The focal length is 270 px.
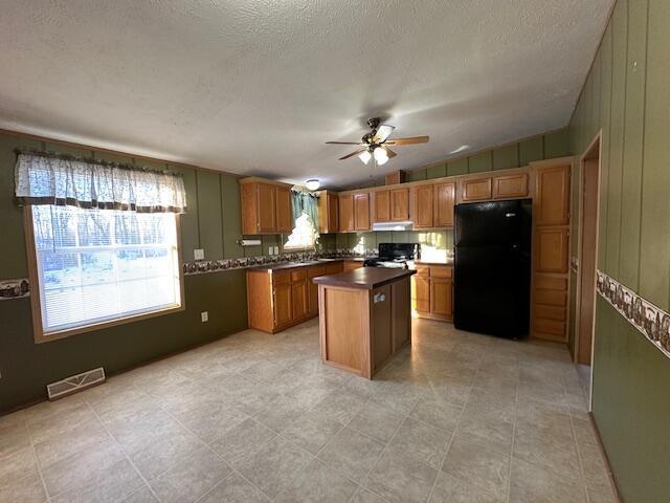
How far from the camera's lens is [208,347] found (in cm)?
354

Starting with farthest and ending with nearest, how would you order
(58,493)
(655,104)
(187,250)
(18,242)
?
(187,250) > (18,242) > (58,493) > (655,104)

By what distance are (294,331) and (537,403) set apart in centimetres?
286

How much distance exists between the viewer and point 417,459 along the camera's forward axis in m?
1.66

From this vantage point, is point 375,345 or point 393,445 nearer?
point 393,445

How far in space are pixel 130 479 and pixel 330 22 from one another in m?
2.81

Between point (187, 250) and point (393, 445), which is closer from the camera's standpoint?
point (393, 445)

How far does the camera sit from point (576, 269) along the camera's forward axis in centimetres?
283

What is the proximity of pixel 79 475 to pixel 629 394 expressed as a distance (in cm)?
303

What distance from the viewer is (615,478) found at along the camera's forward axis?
1456mm

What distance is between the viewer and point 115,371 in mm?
2848

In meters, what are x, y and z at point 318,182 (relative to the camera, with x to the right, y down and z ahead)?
(-0.30, -1.25, 5.00)

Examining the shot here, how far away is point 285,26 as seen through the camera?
1.48m

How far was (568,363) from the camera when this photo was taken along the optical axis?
110 inches

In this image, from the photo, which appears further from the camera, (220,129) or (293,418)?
(220,129)

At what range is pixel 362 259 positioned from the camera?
5129 millimetres

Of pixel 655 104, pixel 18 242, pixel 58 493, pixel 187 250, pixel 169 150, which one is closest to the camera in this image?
pixel 655 104

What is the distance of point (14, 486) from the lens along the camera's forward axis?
5.13ft

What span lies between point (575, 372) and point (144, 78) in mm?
4263

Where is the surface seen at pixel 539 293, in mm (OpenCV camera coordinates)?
(2541, 526, 3402)

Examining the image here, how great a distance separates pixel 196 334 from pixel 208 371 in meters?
0.87

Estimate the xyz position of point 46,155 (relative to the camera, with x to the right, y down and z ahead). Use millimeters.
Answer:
(-2528, -840, 2402)

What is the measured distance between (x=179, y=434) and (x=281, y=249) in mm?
3129
